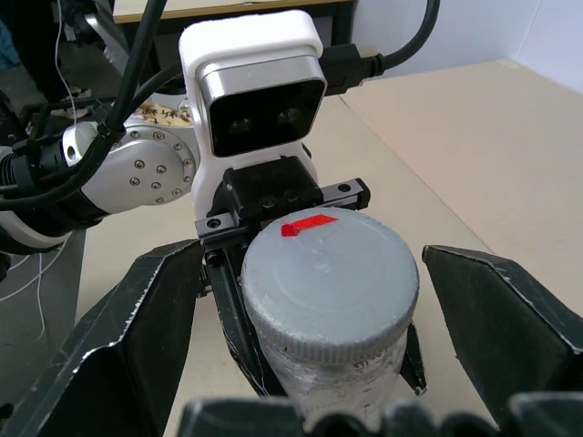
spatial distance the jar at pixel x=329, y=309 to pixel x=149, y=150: 15.6 cm
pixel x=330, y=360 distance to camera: 8.2 cm
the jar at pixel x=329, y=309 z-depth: 8.8 cm
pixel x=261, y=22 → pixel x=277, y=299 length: 8.7 cm
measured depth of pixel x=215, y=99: 11.0 cm
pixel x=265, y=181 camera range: 15.1 cm
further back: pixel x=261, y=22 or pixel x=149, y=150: Pixel x=149, y=150
